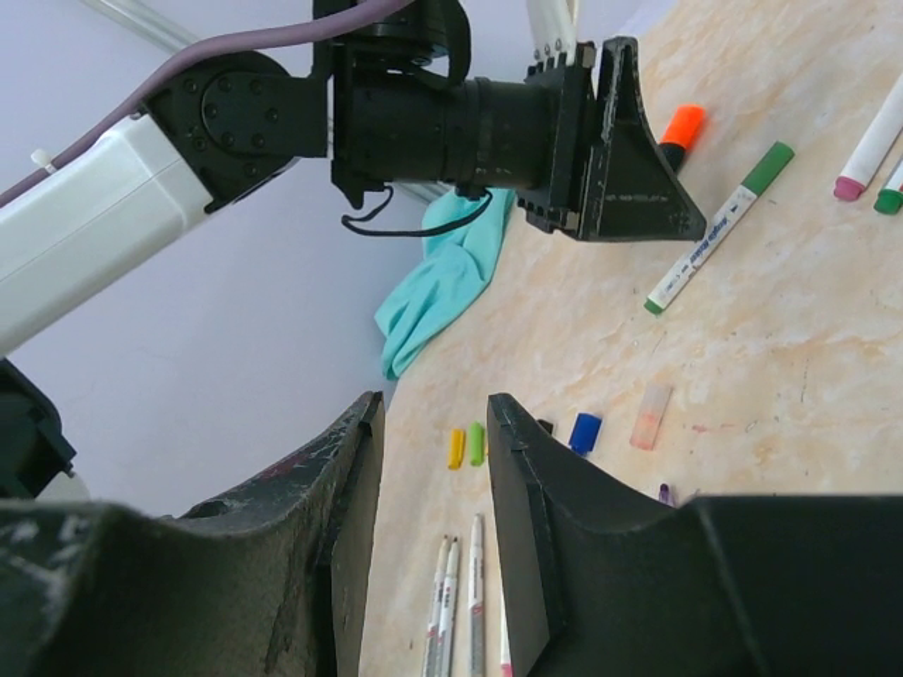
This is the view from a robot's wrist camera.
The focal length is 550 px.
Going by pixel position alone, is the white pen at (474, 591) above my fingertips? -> no
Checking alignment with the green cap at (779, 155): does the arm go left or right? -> right
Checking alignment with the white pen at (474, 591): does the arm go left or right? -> right
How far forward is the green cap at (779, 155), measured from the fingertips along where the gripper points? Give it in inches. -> ~8.2 inches
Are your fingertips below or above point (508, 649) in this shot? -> above
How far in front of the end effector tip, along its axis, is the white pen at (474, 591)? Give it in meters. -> ~0.036 meters
